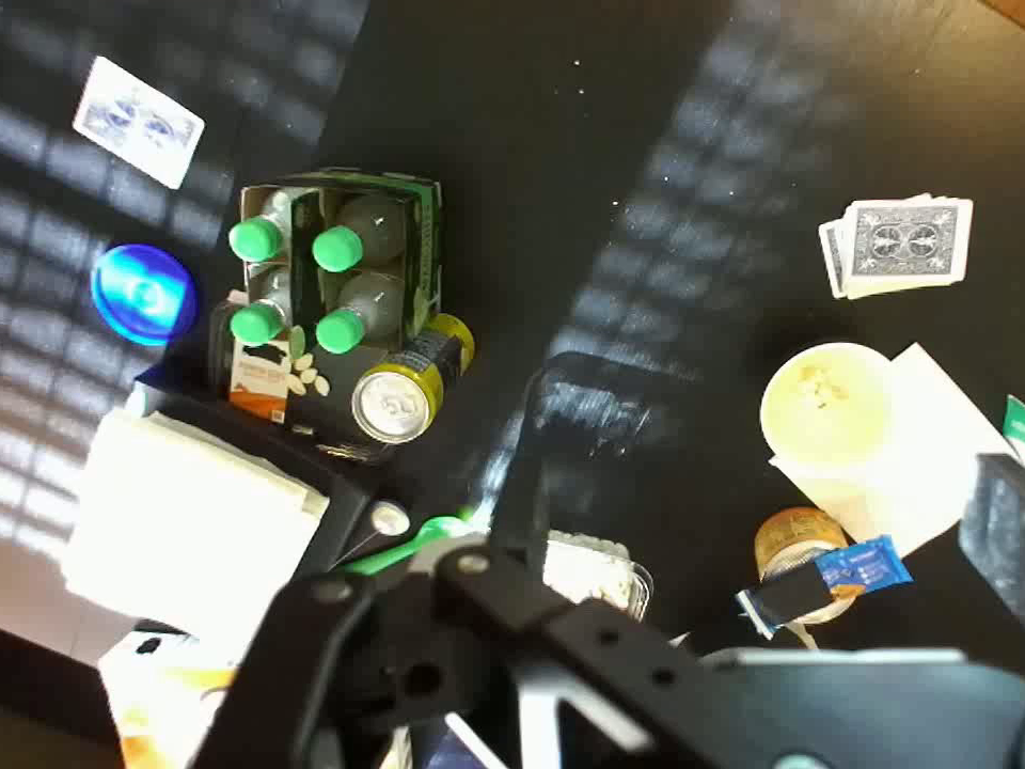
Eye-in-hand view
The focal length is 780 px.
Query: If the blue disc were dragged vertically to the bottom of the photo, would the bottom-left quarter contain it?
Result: yes
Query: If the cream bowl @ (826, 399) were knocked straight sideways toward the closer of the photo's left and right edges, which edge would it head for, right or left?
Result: right
